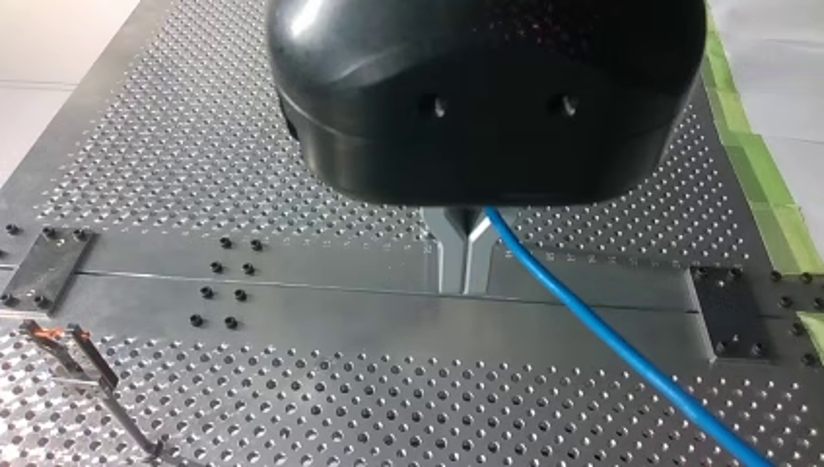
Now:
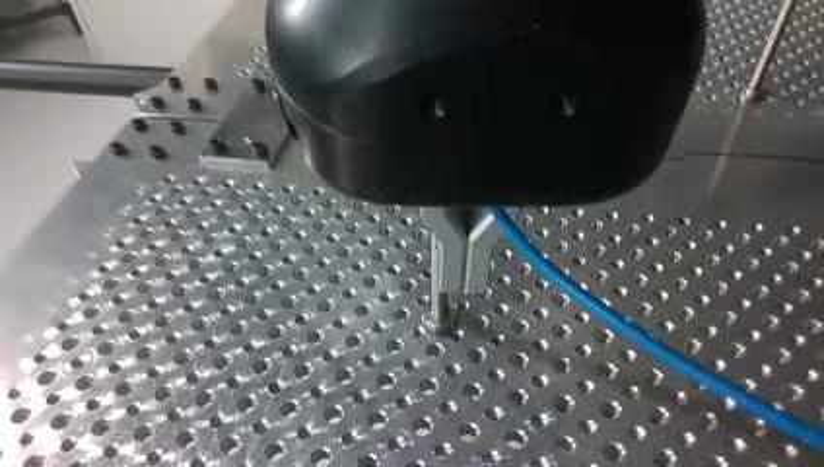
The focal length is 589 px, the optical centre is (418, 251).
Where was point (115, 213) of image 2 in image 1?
out of view
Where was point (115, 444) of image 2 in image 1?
out of view
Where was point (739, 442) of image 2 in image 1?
out of view
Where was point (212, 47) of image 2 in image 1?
[21, 186]
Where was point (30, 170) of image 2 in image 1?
out of view
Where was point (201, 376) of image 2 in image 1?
out of view
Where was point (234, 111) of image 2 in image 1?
[27, 261]
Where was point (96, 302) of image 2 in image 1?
out of view
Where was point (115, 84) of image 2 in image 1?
out of view
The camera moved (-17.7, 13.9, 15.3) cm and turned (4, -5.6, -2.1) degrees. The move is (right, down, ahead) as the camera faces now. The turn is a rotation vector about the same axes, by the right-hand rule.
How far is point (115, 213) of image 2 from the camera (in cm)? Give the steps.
Match in image 1: out of view, so can't triangulate
Estimated depth: about 36.4 cm
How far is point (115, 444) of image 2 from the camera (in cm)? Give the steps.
Match in image 1: out of view, so can't triangulate
Estimated depth: about 25.6 cm
